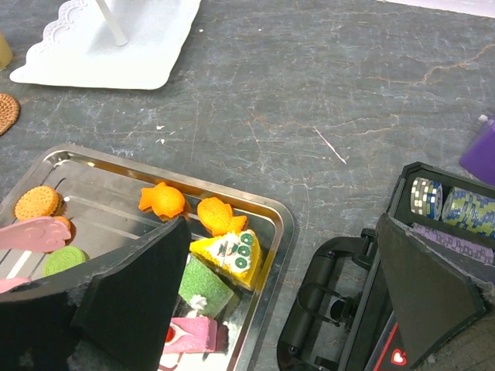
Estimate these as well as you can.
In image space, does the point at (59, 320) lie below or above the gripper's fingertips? In the camera image, the point at (59, 320) is below the gripper's fingertips.
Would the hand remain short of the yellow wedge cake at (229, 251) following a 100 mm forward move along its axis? no
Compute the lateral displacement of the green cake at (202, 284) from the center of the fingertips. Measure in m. It comes to 0.074 m to the left.
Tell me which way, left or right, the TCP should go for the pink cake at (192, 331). Left, as far as I can tell.
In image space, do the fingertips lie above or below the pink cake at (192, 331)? In the photo, the fingertips are above the pink cake at (192, 331).
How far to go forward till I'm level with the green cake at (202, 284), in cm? Looks like 4.1 cm.
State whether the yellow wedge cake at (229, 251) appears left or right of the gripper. I'm going with left.
